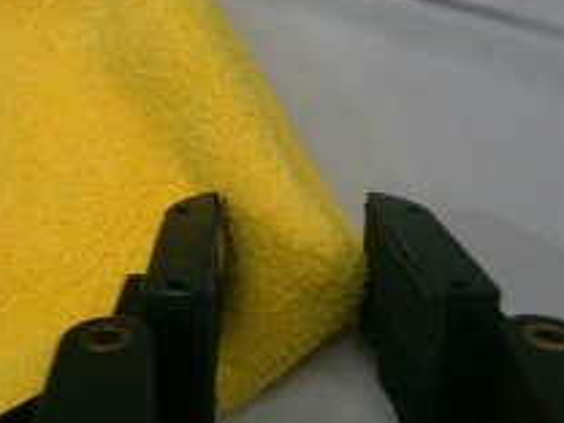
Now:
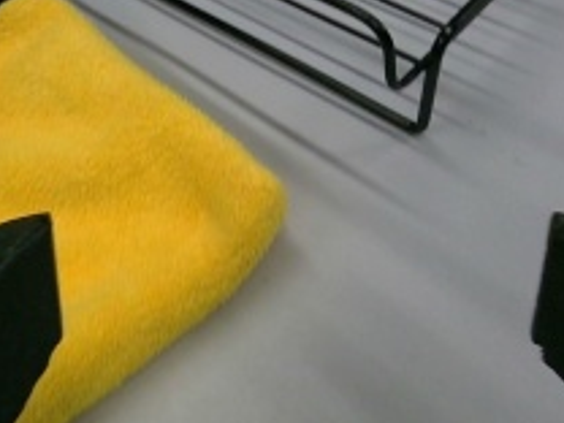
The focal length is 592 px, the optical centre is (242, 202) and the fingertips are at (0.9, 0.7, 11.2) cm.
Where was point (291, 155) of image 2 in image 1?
[434, 20]
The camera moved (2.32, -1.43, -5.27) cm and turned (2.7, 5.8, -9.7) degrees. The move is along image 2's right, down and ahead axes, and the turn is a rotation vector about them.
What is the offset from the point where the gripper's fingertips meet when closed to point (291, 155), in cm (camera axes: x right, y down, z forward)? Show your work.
Same point in image 1: (434, 20)
Lens distortion: small
Without the rotation = (434, 20) rotated by (-2.7, -5.8, 9.7) degrees = (392, 83)
Disparity in x = 392 − 291 = 101 px
Pixels from centre = 392 − 242 = 150 px
Depth = (focal length × move right − pixels from centre × move ahead) / disparity = (592 × 2.32 − 150 × (-5.27)) / 101 = (1373.44 − (-790.5)) / 101 = 2163.94 / 101 = 21.4 cm
Right of the camera = (x − centre x) × depth / focal length = (291 − 242) × 21.4 / 592 = 1.8 cm
Down from the camera = (y − centre y) × depth / focal length = (155 − 202) × 21.4 / 592 = -1.7 cm
From the fingertips = (right, down, depth) − fingertips = (1.8, -1.7, 21.4) − (0.9, 0.7, 11.2) = (0.9, -2.4, 10.2) cm
Would the fingertips close on that exact spot? no
